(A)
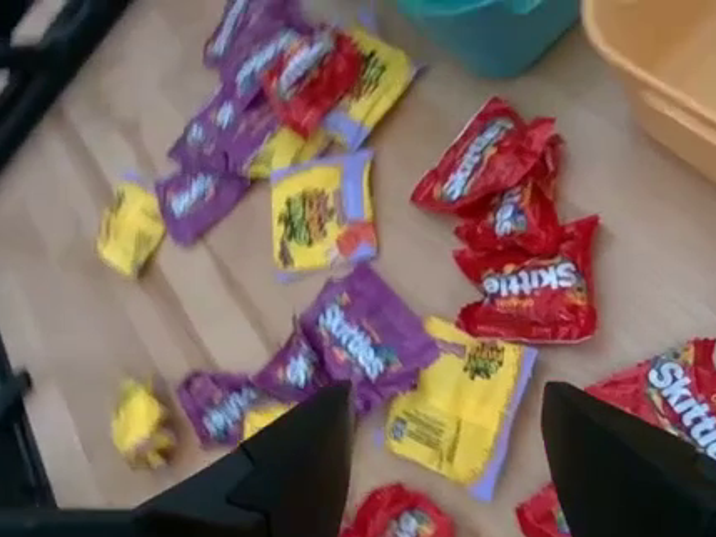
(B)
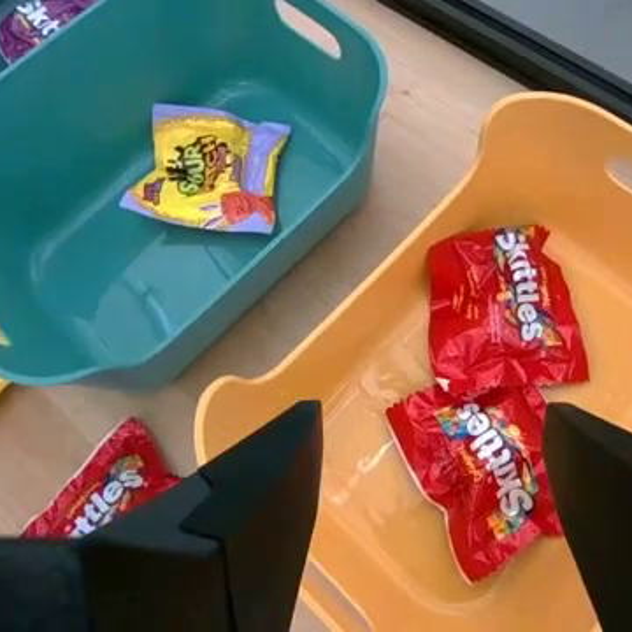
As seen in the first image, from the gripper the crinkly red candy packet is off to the right.
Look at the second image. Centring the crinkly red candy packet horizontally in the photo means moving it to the right.
